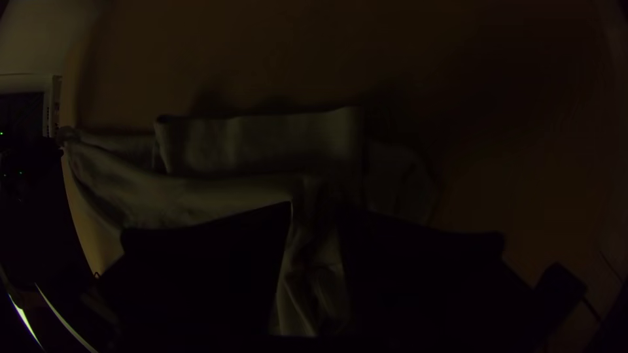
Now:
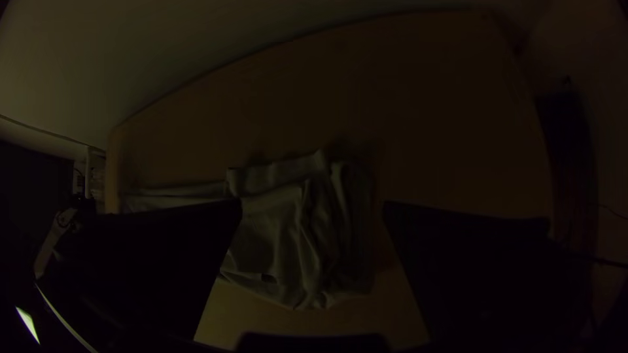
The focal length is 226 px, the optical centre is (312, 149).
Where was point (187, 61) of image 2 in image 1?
out of view
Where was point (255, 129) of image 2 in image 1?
[213, 42]
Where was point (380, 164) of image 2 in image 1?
[462, 165]
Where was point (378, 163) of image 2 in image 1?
[459, 163]
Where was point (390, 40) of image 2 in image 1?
out of view
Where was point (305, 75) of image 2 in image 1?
out of view
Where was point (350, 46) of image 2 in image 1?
out of view
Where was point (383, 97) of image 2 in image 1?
[486, 33]
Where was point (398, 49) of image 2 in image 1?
out of view
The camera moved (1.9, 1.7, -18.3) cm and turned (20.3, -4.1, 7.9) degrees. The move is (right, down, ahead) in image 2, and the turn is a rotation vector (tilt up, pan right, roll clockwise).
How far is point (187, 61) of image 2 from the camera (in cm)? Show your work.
In image 1: out of view, so can't triangulate
Depth by eye: about 41.4 cm
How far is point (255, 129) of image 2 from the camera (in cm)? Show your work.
In image 1: (213, 42)
Lens distortion: too large to triangulate
Depth by eye: about 36.2 cm
